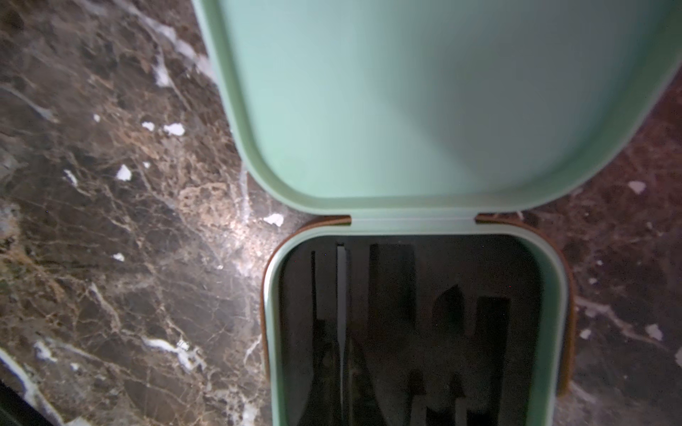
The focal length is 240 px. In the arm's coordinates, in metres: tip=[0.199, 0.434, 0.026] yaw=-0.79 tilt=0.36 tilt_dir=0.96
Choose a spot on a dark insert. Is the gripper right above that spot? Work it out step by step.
Dark insert: pixel (405, 313)
Spot straight below the gripper: (341, 334)
Offset right in the picture ≈ 0.029 m
Offset up in the picture ≈ 0.011 m
Picture right, in the arm's axes = (cos(yaw), sin(yaw)) = (cos(-0.79), sin(-0.79)) = (0.704, -0.710)
Picture up, in the arm's axes = (-sin(yaw), cos(yaw)) = (0.710, 0.704)
Move = offset right * picture right + offset up * picture up = 0.029 * (0.704, -0.710) + 0.011 * (0.710, 0.704) = (0.028, -0.013) m
Goal = tip + move = (0.199, 0.434) + (0.028, -0.013) = (0.227, 0.421) m
Length of the move = sqrt(0.028^2 + (-0.013)^2) = 0.031 m
Lined up (within 0.02 m)? 0.031 >= 0.02, so no
